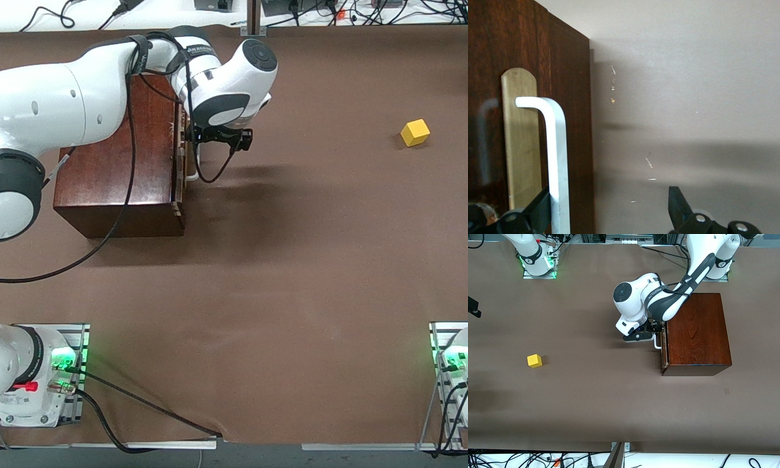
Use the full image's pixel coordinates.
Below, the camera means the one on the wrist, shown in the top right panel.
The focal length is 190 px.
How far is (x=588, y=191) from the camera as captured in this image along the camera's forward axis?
0.27 meters

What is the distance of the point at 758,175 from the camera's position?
22.7 cm

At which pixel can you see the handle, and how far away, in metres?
(557,146), 0.132 metres

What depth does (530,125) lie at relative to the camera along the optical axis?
0.16m

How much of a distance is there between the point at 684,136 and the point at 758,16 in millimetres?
162

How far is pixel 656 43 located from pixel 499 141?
0.21 meters

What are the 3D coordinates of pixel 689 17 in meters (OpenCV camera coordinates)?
(0.081, -0.129, 0.237)

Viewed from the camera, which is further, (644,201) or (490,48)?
(644,201)

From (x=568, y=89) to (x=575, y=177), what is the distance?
0.11 meters

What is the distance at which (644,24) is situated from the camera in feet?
0.83

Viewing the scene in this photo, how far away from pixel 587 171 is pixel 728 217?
0.20 m

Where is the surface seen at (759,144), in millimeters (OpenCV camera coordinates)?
(161, 30, 224)

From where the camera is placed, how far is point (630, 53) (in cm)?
26.3

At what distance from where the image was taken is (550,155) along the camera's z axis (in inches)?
5.24

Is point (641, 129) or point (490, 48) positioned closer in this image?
point (490, 48)

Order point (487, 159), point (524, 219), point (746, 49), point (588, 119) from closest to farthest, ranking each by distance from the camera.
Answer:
point (524, 219), point (487, 159), point (746, 49), point (588, 119)

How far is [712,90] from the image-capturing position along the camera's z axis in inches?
9.27

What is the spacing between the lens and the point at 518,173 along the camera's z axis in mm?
145
